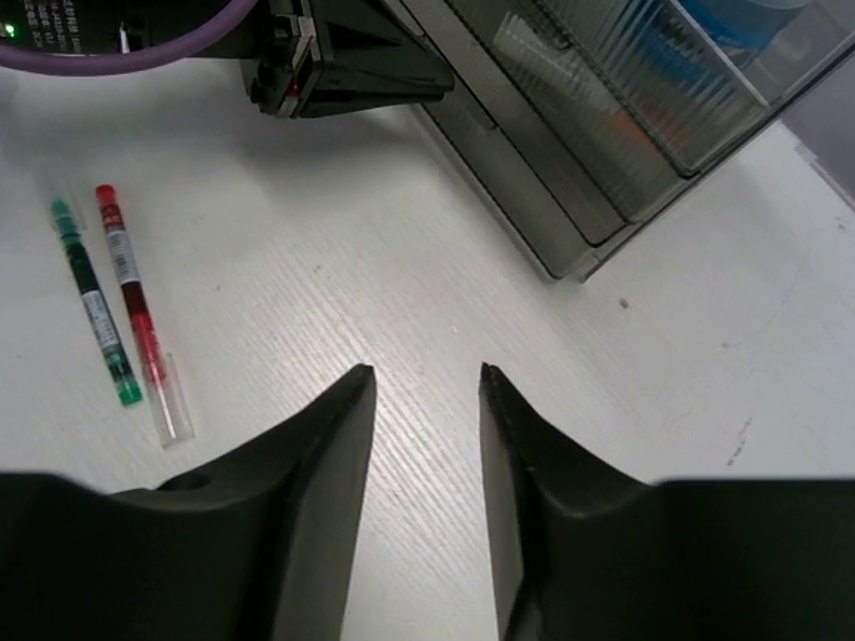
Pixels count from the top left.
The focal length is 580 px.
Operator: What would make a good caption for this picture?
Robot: Robot gripper above two pens on a white table
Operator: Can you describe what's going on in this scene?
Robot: A pair of dark gripper fingers reaches over a pale, scuffed surface where two capped pens, one green and one red, lie side by side. At the top, another black gripper-like device with a purple cable sits near a see-through container set at an angle, with something blue inside it.
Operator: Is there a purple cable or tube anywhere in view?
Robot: Yes, a purple cable or tube curves across the top left corner.
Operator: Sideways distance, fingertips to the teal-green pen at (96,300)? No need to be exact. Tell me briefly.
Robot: Just about 17 centimetres to the left.
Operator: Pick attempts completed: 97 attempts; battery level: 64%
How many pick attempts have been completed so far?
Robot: 97 attempts
